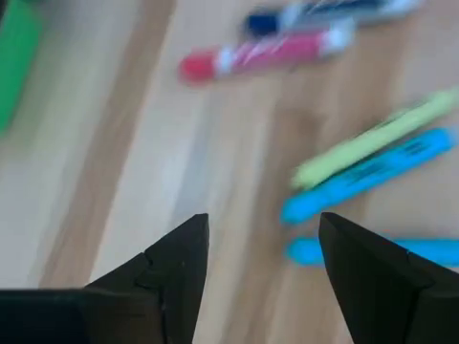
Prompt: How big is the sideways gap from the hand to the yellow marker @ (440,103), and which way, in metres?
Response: 0.125 metres to the right

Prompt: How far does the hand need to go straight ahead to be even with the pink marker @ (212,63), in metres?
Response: 0.133 metres

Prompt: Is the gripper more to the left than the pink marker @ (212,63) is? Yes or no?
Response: no

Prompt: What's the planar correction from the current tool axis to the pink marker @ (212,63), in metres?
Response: 0.029 metres to the left / 0.055 metres up

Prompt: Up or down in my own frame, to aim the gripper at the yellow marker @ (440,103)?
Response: up

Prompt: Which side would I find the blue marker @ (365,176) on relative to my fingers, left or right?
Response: right

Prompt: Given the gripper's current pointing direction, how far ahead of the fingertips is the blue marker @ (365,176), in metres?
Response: 0.096 metres

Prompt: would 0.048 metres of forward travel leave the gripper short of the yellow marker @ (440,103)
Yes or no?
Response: yes

